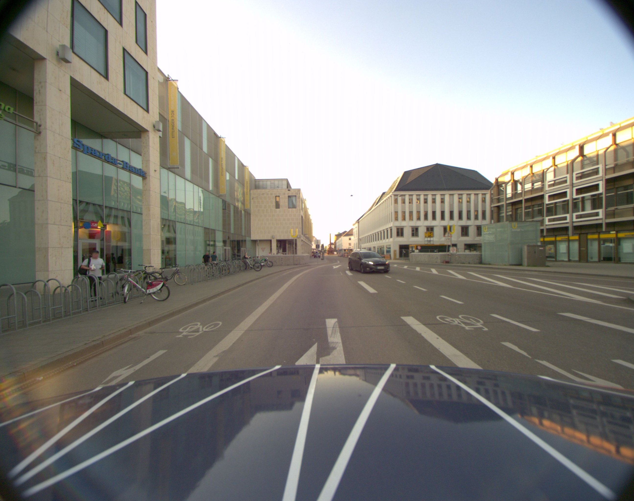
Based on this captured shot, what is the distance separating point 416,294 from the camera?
778cm

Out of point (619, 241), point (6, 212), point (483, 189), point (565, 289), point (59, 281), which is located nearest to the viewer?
point (565, 289)

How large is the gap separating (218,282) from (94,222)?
8977 mm

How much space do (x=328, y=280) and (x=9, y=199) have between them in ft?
49.3

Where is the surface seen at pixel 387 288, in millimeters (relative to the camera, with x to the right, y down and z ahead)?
(2881, 1475, 9307)

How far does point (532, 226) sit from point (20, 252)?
34.7m

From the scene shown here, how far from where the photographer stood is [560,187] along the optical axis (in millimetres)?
24968

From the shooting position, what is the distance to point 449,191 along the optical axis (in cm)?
4306

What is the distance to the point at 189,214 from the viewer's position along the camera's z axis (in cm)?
2326

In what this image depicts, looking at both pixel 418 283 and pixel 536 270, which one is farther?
pixel 536 270

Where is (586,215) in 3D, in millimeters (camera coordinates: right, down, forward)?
(27355, -3817, 22664)

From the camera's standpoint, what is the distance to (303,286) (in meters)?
10.6

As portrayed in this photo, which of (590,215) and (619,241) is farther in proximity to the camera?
(590,215)

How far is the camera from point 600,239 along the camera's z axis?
72.1 ft

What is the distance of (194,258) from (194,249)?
93 centimetres

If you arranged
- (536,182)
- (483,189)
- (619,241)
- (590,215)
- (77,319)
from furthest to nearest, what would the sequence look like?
1. (483,189)
2. (536,182)
3. (590,215)
4. (619,241)
5. (77,319)

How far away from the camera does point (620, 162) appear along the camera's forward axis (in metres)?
19.7

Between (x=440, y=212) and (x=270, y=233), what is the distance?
3351cm

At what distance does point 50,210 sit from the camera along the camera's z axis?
28.4 feet

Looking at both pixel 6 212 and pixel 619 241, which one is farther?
pixel 619 241

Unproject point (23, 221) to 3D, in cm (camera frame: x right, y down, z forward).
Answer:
(-1370, -146, 1034)

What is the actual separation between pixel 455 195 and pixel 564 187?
1999 cm

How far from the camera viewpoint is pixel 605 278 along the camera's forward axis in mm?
11915
